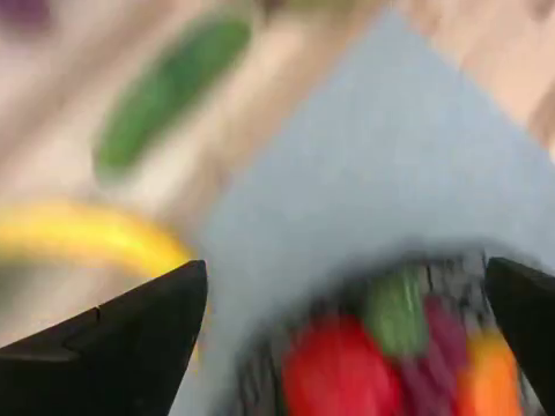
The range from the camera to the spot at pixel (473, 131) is 35.4 centimetres.
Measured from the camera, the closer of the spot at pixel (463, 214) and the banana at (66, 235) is the banana at (66, 235).
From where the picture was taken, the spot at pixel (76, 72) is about 30.9 centimetres away.
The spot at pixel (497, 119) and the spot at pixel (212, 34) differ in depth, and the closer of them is the spot at pixel (212, 34).
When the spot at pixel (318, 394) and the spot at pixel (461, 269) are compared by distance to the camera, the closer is the spot at pixel (318, 394).
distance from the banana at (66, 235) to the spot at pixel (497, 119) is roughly 39.5 centimetres
